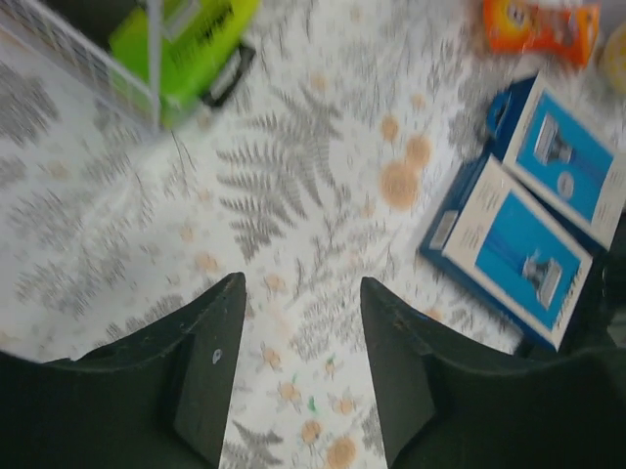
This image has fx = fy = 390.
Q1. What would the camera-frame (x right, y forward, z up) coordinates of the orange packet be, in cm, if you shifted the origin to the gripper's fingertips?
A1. [22.3, 24.4, 24.0]

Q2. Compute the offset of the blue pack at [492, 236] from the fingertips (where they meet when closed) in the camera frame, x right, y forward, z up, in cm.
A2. [18.3, 22.0, 1.9]

